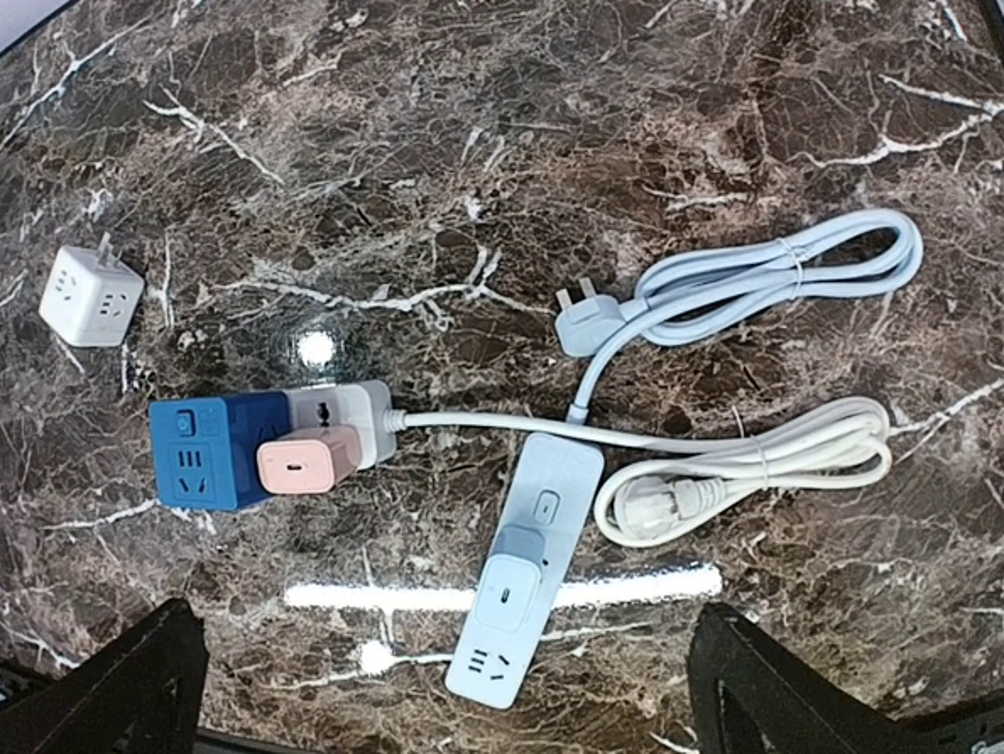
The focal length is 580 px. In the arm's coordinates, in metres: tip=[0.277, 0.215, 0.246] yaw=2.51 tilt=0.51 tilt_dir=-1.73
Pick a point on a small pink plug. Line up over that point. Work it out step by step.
Small pink plug: at (303, 462)
Going straight down, the gripper lands at: (549, 449)
Offset right in the picture ≈ -0.117 m
Offset up in the picture ≈ -0.004 m
Picture right, in the arm's axes = (cos(yaw), sin(yaw)) = (cos(2.51), sin(2.51)) = (-0.807, 0.590)
Picture up, in the arm's axes = (-sin(yaw), cos(yaw)) = (-0.590, -0.807)
Move = offset right × picture right + offset up × picture up = -0.117 × (-0.807, 0.590) + (-0.004) × (-0.590, -0.807) = (0.097, -0.066) m
New position = tip + move = (0.277, 0.215) + (0.097, -0.066) = (0.374, 0.149) m
Distance to move = √(0.097² + (-0.066)²) = 0.117 m
Lined up to begin with (within 0.02 m)? 0.117 ≥ 0.02, so no
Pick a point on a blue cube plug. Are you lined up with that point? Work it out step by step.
Blue cube plug: at (205, 440)
Going straight down, the gripper lands at: (549, 449)
Offset right in the picture ≈ -0.167 m
Offset up in the picture ≈ 0.007 m
Picture right, in the arm's axes = (cos(yaw), sin(yaw)) = (cos(2.51), sin(2.51)) = (-0.807, 0.590)
Picture up, in the arm's axes = (-sin(yaw), cos(yaw)) = (-0.590, -0.807)
Move = offset right × picture right + offset up × picture up = -0.167 × (-0.807, 0.590) + 0.007 × (-0.590, -0.807) = (0.131, -0.104) m
New position = tip + move = (0.277, 0.215) + (0.131, -0.104) = (0.408, 0.111) m
Distance to move = √(0.131² + (-0.104)²) = 0.167 m
Lined up (within 0.02 m)? 0.167 ≥ 0.02, so no
